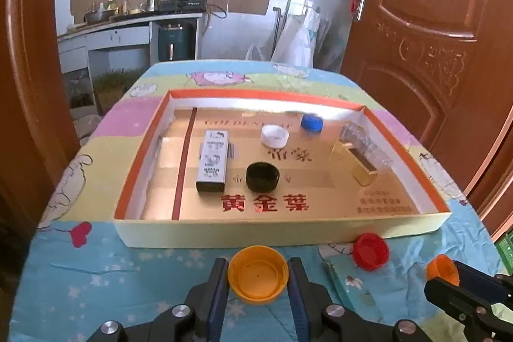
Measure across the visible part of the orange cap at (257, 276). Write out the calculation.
Real size ≈ 2.9 cm
Edge pixels: (257, 245), (257, 304)
Size in the image = 304 − 245 = 59 px
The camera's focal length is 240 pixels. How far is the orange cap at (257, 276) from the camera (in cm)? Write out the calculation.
Depth = focal length × real size / size in the image = 240 × 2.9 / 59 = 11.8 cm
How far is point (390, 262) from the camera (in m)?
0.177
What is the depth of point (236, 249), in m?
0.171
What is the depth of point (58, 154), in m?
0.190
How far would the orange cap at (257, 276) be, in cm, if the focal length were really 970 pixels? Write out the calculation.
Depth = focal length × real size / size in the image = 970 × 2.9 / 59 = 47.7 cm
